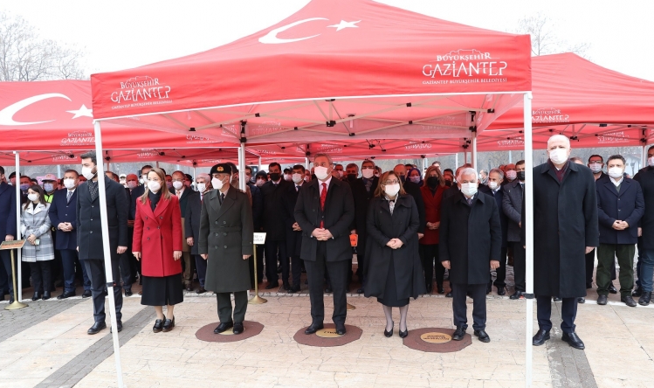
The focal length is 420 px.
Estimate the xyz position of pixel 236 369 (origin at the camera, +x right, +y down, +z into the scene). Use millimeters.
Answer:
(-871, 1683, 4045)

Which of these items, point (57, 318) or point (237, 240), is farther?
point (57, 318)

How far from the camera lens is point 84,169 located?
16.9 feet

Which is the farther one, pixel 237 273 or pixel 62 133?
pixel 62 133

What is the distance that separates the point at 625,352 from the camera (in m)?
4.07

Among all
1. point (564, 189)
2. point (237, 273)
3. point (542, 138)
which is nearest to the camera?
point (564, 189)

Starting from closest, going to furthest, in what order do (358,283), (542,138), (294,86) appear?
(294,86) → (358,283) → (542,138)

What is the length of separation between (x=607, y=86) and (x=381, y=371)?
17.4ft

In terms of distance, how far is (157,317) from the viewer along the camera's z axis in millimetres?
5235

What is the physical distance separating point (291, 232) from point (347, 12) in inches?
144

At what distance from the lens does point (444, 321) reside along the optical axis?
16.9 feet

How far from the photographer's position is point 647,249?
5.47m

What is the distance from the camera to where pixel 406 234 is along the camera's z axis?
451 centimetres

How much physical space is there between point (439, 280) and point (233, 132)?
12.8ft

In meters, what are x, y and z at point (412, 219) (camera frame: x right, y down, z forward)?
(0.95, 0.29, 4.60)

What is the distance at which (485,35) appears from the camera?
323cm

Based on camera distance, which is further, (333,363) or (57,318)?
(57,318)

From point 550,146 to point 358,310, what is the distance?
125 inches

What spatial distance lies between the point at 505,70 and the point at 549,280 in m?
2.28

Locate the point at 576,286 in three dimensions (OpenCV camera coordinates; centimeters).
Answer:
(246, 91, 405)

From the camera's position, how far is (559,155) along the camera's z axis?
3.96 m

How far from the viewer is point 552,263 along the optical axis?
414 cm

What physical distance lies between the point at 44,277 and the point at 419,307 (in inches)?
239
